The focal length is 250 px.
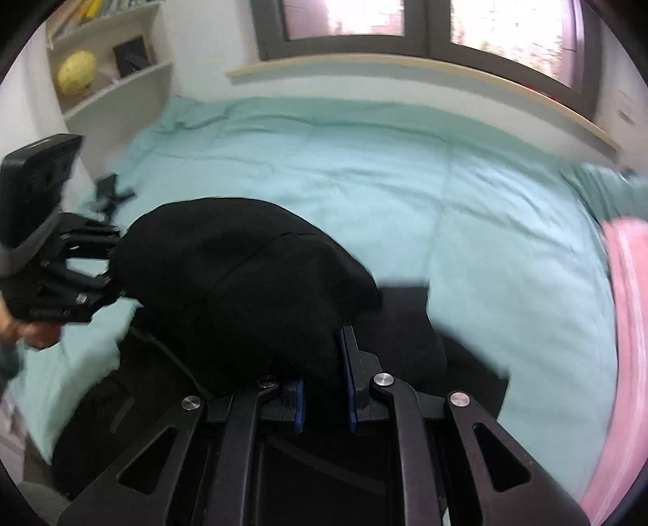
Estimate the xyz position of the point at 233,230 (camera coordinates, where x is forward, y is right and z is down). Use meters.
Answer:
(0.103, -0.040, -0.019)

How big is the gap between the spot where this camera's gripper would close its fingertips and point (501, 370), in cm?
27.1

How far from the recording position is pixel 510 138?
44.7 centimetres

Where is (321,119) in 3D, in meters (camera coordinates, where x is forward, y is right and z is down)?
(0.608, -0.012, -0.427)

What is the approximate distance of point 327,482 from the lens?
171 millimetres

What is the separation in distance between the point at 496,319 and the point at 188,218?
361mm

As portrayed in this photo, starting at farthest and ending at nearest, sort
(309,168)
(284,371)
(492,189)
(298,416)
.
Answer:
(309,168) > (492,189) > (284,371) > (298,416)

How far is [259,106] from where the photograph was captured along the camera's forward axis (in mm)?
677

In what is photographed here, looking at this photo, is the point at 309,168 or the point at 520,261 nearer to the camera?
the point at 520,261

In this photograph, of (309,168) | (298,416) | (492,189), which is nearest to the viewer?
(298,416)

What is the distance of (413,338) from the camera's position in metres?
0.151

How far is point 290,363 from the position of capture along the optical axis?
0.286ft

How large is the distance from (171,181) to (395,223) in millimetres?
578

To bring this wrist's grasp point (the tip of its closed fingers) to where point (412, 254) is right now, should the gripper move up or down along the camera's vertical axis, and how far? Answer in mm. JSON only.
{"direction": "up", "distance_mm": 65}

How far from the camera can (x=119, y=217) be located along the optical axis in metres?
0.512

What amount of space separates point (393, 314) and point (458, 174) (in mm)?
430

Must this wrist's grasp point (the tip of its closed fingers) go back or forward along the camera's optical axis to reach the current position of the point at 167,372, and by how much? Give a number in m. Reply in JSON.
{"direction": "forward", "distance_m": 0.129}

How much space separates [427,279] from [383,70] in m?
0.593

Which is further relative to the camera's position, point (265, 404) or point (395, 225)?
point (395, 225)

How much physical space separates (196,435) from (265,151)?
635mm

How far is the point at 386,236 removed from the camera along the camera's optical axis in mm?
383

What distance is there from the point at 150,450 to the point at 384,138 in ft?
2.119

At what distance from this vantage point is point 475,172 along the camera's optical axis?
43.6 centimetres

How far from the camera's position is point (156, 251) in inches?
3.76

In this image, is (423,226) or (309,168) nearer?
(423,226)

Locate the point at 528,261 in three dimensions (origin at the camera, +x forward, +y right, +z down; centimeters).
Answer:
(31.7, 33.5, -2.0)

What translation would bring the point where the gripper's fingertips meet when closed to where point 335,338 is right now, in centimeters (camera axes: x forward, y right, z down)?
(-2.7, 0.3, -0.9)
